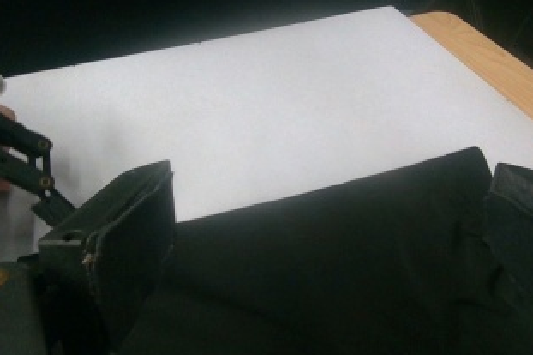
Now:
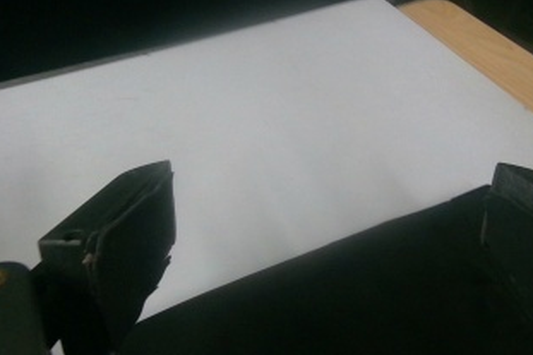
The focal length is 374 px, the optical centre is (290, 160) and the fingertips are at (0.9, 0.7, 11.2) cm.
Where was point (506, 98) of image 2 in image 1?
[493, 93]
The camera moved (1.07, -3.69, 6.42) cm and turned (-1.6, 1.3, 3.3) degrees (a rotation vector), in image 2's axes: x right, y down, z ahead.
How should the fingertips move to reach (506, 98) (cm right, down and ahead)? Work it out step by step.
Match in image 1: (493, 93)
Lens distortion: small
Without the rotation = (493, 93) rotated by (1.6, -1.3, -3.3) degrees = (479, 72)
Parallax in x = 479 - 506 = -27 px
Pixels from centre = 479 - 290 = 189 px
Depth = (focal length · move right - pixels from centre · move ahead) / parallax = (374 · 1.07 - 189 · 6.42) / (-27) = (400.18 - 1213.38) / (-27) = -813.2 / (-27) = 30.1 cm
Right of the camera ≈ 17.6 cm
Down from the camera ≈ -5.0 cm
Offset = (right, down, depth) - fingertips = (17.6, -5.0, 30.1) - (0.9, 0.7, 11.2) = (16.7, -5.7, 18.9) cm
Between the fingers? no
